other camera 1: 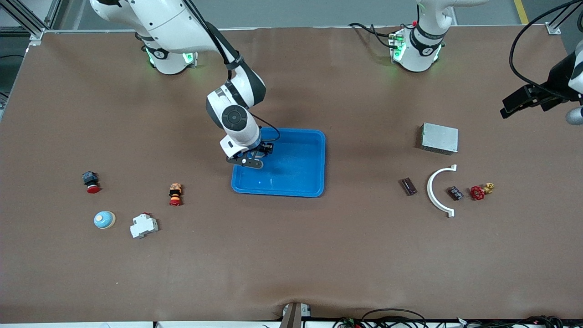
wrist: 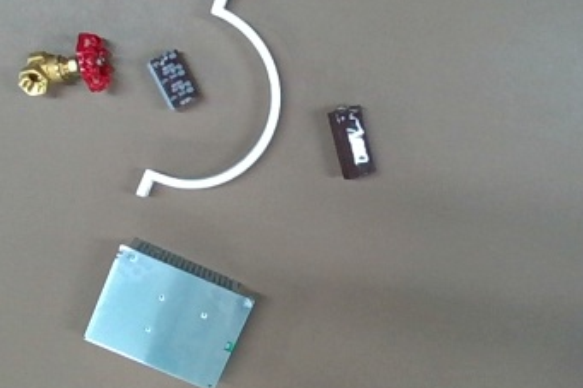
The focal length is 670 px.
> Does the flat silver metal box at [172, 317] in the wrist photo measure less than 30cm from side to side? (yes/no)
Yes
